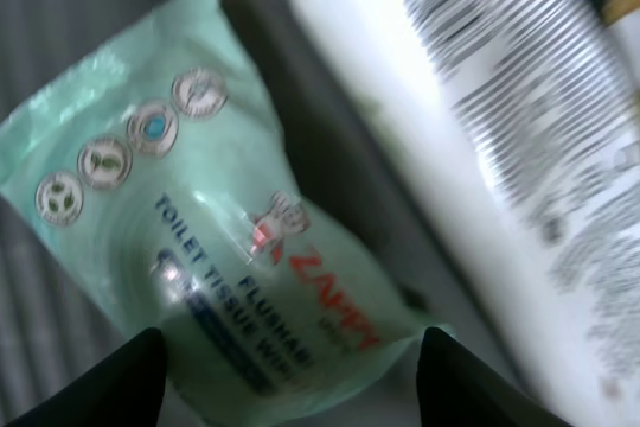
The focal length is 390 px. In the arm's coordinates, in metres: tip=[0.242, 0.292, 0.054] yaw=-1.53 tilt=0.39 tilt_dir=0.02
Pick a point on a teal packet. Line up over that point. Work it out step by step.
Teal packet: pixel (133, 160)
Spot straight below the gripper: (281, 351)
Gap right in the image ~ -0.035 m
Gap up in the image ~ 0.046 m
Image right, in the arm's axes = (cos(yaw), sin(yaw)) = (cos(-1.53), sin(-1.53)) = (0.041, -0.999)
Image up, in the arm's axes = (-sin(yaw), cos(yaw)) = (0.999, 0.041)
Move = gap right * image right + gap up * image up = -0.035 * (0.041, -0.999) + 0.046 * (0.999, 0.041) = (0.045, 0.037) m
Target = tip + move = (0.242, 0.292) + (0.045, 0.037) = (0.287, 0.329) m
Length of the move = sqrt(0.045**2 + 0.037**2) = 0.058 m
Lined up to begin with (within 0.02 m)? 0.058 >= 0.02, so no
